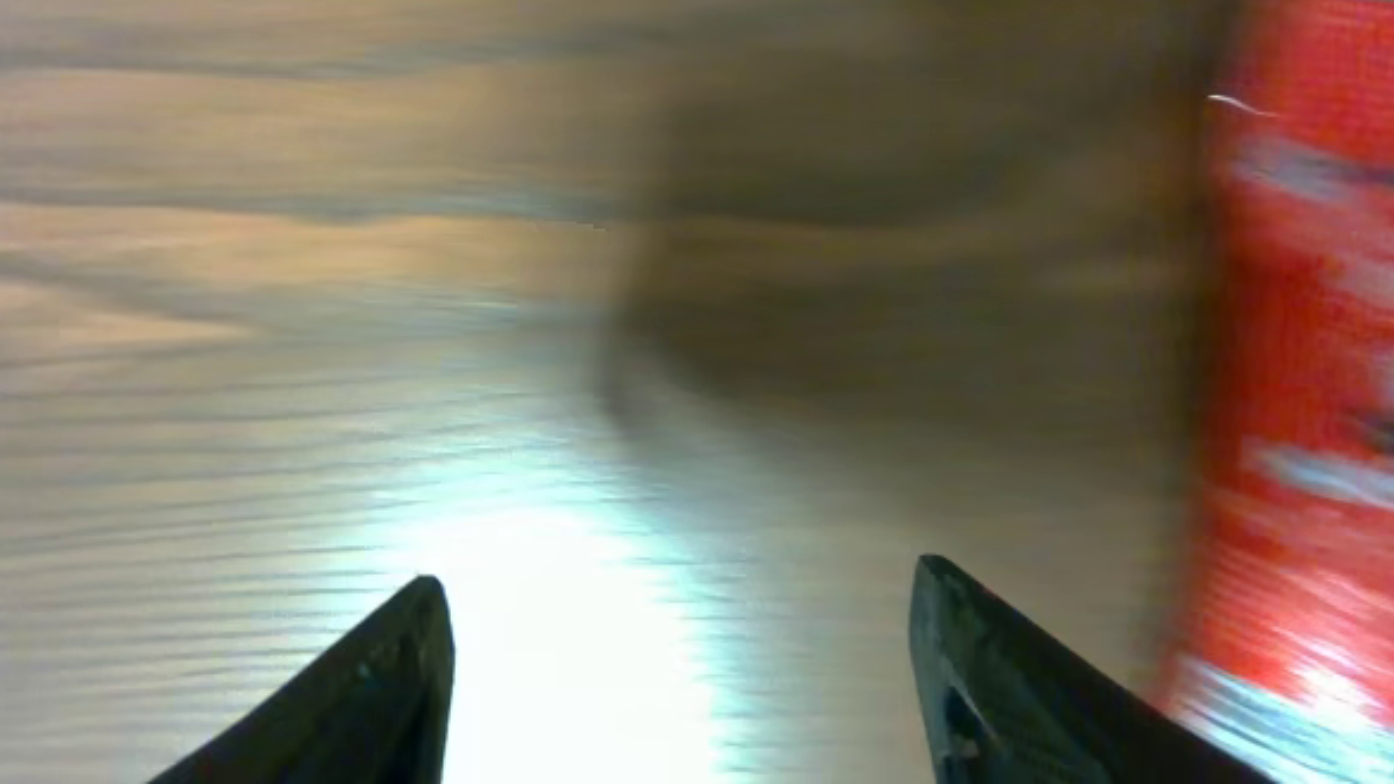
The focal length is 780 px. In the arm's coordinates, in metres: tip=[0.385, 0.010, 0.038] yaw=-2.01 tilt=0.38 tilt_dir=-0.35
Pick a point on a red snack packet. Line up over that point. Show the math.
Red snack packet: pixel (1302, 661)
Going straight down, the gripper lands at: (671, 529)
Offset right in the picture ≈ 0.115 m
Offset up in the picture ≈ -0.023 m
Picture right, in the arm's axes = (cos(yaw), sin(yaw)) = (cos(-2.01), sin(-2.01)) = (-0.425, -0.905)
Picture up, in the arm's axes = (-sin(yaw), cos(yaw)) = (0.905, -0.425)
Move = offset right × picture right + offset up × picture up = 0.115 × (-0.425, -0.905) + (-0.023) × (0.905, -0.425) = (-0.070, -0.094) m
Target = tip + move = (0.385, 0.010) + (-0.070, -0.094) = (0.315, -0.084) m
Length of the move = √((-0.070)² + (-0.094)²) = 0.117 m
Lined up before the move (within 0.02 m)? 0.117 ≥ 0.02, so no
